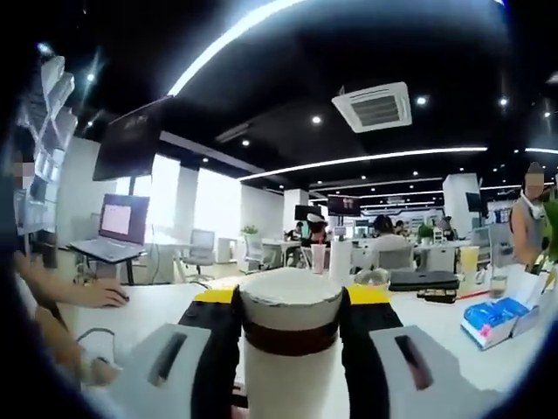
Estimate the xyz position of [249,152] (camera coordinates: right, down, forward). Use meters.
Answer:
(-0.736, -1.387, 4.338)

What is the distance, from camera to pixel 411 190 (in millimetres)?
4570

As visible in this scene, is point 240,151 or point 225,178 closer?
point 240,151

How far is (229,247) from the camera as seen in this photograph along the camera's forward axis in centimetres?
436.4

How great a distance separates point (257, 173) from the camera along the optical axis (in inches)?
204.56

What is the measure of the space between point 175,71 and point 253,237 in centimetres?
312.7

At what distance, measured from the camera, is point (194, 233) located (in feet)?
9.646

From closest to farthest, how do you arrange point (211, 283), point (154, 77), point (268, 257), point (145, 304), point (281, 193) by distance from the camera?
point (145, 304)
point (211, 283)
point (154, 77)
point (268, 257)
point (281, 193)

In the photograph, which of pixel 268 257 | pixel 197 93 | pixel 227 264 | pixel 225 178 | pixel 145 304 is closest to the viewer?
pixel 145 304

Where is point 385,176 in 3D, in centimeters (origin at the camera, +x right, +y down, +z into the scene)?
(301.2, -93.1, 454.9)

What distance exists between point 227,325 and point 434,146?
4323 millimetres

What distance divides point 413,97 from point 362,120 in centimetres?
92.5

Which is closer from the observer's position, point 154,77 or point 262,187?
point 154,77

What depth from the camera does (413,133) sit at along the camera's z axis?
2517 mm

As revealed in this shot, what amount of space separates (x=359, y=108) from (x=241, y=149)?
9.712 feet

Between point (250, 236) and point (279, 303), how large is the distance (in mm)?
3498

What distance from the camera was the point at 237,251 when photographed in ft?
12.998

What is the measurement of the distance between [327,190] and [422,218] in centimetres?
319.2

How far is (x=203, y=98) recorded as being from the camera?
7.986ft

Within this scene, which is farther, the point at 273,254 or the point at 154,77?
the point at 273,254

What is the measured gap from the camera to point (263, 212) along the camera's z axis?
5762 mm

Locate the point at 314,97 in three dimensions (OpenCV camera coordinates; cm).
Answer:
(51.1, -164.3, 231.6)

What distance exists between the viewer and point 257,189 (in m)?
5.790
